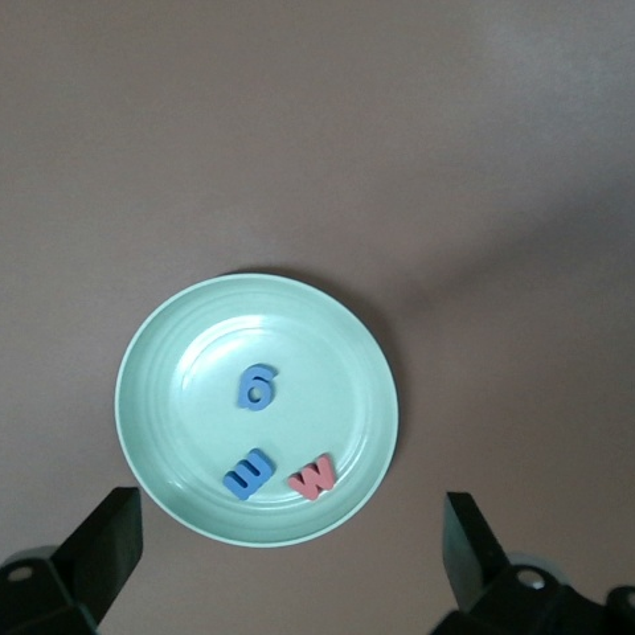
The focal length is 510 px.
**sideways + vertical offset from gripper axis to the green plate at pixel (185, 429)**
left by 0.10 m, down by 0.04 m

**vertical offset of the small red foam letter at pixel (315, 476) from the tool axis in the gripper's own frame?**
down by 0.07 m

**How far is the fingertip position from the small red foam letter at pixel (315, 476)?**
0.22 m

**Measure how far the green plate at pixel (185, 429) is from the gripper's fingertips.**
0.24 m

